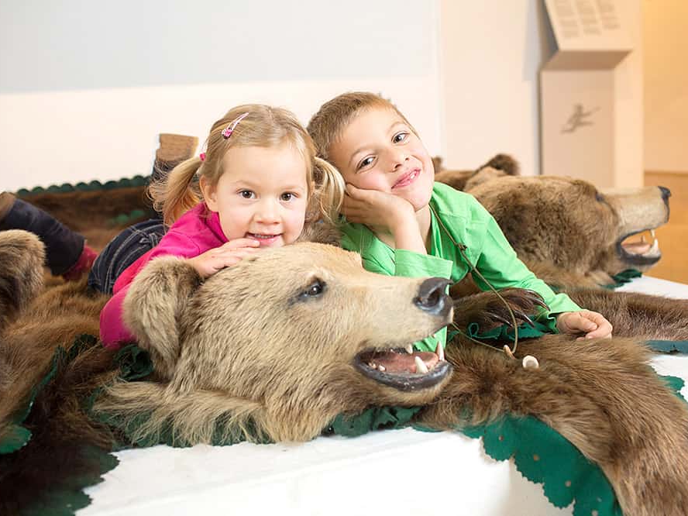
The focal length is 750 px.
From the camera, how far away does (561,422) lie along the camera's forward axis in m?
1.07

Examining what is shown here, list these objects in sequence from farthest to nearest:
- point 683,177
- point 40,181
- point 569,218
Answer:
point 683,177 > point 40,181 > point 569,218

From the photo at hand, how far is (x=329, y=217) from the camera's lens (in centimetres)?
145

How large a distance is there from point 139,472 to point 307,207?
2.01 ft

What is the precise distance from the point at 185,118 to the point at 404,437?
2.04m

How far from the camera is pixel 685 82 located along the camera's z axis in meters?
7.80

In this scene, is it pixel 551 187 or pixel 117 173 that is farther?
pixel 117 173

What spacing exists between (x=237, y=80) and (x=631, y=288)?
1658 mm

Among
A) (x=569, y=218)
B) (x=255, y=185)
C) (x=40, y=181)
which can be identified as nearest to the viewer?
(x=255, y=185)

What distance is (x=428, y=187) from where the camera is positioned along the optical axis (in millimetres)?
1529

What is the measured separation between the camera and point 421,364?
3.63 feet

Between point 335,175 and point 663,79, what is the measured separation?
767 cm

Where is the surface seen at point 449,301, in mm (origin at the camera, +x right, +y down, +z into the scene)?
(153, 62, 1079)

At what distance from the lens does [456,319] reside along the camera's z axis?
1463 mm

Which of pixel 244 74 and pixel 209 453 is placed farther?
pixel 244 74

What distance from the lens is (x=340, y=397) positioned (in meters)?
1.10

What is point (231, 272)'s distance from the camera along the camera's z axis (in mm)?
1159

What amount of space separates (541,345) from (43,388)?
833 millimetres

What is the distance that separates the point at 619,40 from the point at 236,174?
11.7ft

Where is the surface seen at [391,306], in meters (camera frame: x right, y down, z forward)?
(0.07, 0.07, 1.06)

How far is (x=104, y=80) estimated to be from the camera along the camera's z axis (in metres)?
2.74

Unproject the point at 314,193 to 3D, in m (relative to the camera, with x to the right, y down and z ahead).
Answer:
(-0.06, -0.12, 1.42)

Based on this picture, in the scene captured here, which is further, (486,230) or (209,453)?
(486,230)
